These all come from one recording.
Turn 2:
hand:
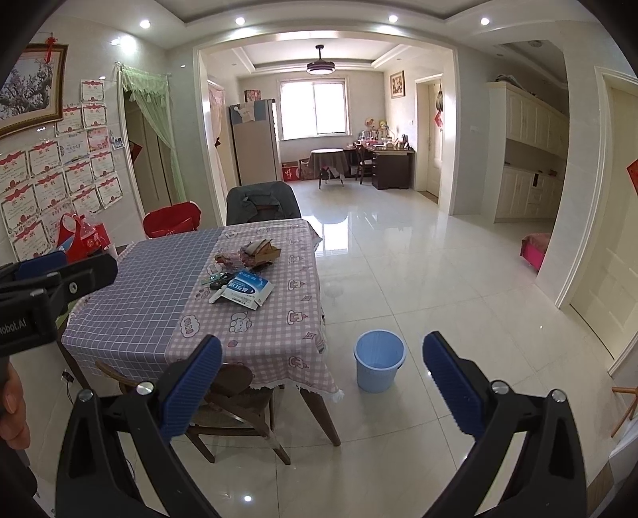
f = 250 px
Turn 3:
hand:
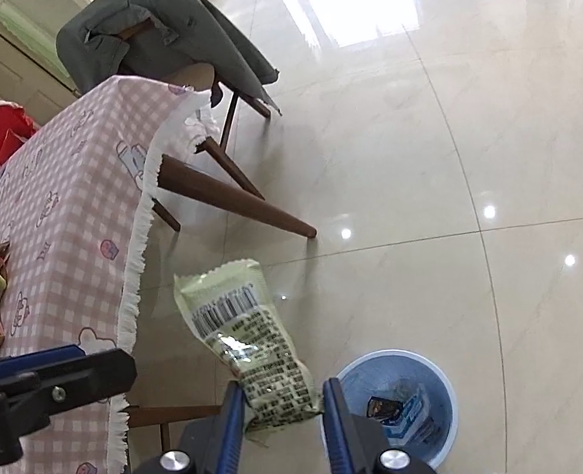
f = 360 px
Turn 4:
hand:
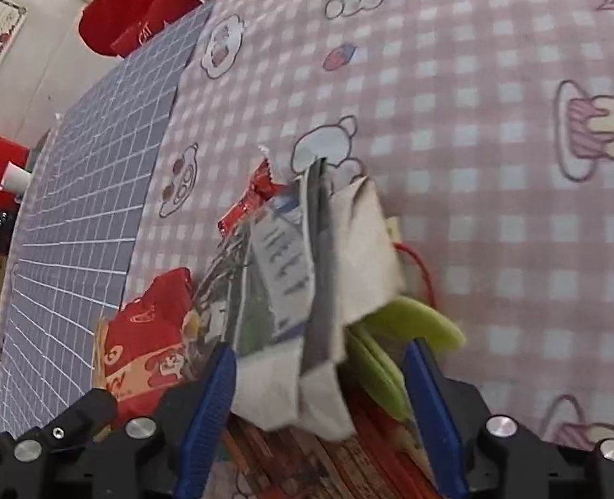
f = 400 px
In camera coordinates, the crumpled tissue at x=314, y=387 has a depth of 0.1 meters.
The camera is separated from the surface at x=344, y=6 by 0.3 meters.
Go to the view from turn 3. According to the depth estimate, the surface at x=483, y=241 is 0.9 meters from the camera.
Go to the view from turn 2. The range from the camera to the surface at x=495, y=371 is 1.1 meters.
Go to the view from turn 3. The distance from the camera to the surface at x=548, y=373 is 0.7 meters.
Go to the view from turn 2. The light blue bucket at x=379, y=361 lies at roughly 1.2 meters from the camera.
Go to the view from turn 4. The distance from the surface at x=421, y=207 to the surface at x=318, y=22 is 0.2 meters.
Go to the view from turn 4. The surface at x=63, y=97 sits 1.1 meters from the camera.
